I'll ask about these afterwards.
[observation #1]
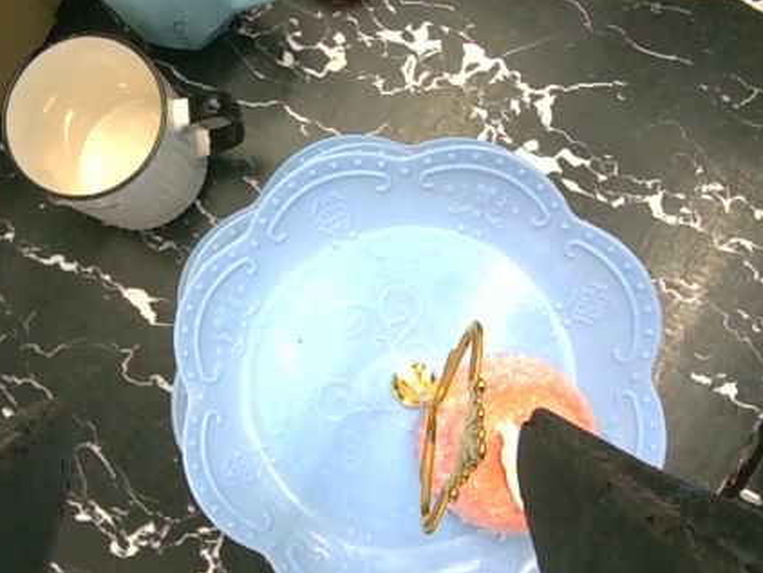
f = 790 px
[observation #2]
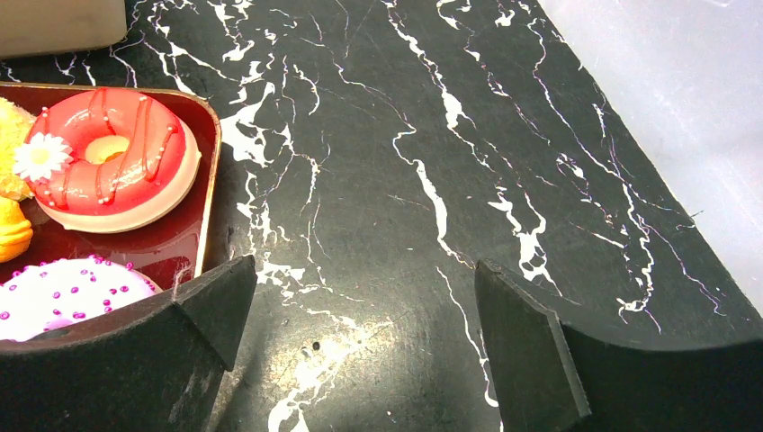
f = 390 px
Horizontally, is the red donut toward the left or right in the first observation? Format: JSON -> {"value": "right"}
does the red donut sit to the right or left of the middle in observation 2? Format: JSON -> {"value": "left"}
